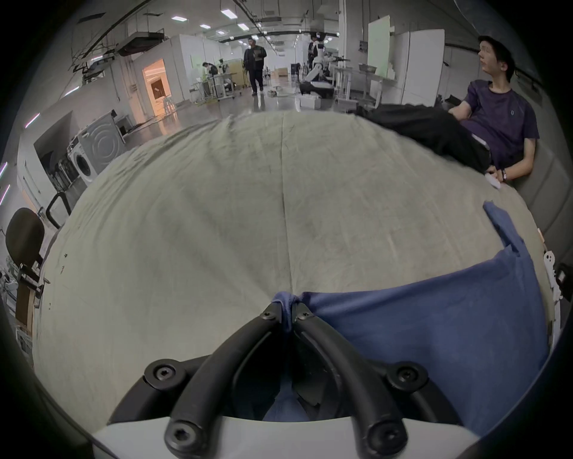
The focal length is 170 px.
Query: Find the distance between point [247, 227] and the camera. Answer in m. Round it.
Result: 0.22 m
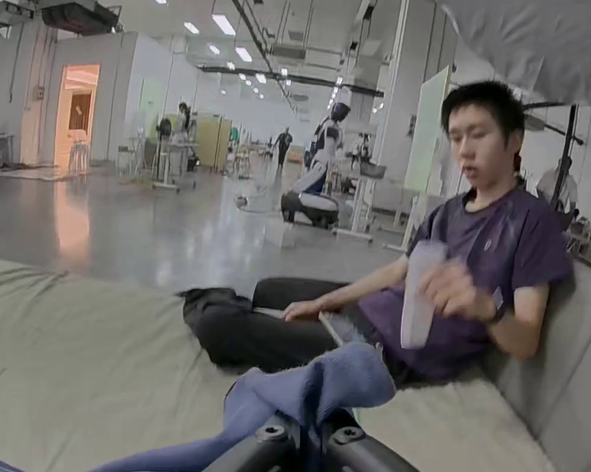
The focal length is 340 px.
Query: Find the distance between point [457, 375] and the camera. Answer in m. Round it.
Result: 0.73 m
